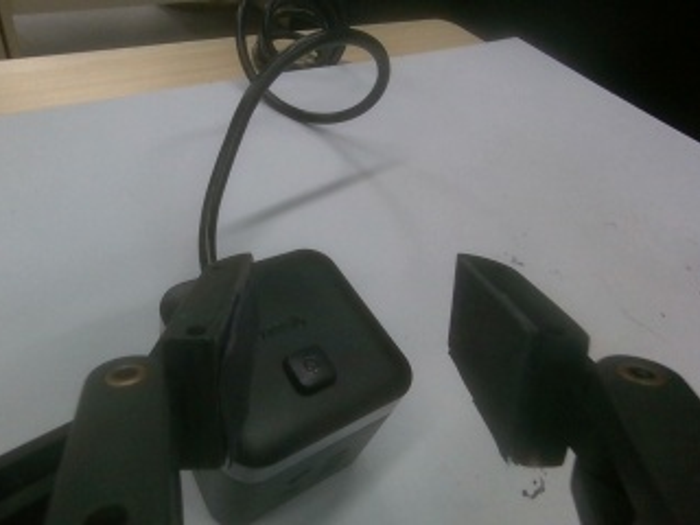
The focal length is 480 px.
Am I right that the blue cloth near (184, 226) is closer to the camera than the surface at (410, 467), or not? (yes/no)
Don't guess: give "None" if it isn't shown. None
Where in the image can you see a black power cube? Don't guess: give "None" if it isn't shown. (309, 372)
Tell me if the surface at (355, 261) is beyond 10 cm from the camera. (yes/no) Yes
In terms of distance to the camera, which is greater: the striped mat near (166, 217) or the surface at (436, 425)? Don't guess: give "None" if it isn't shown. None
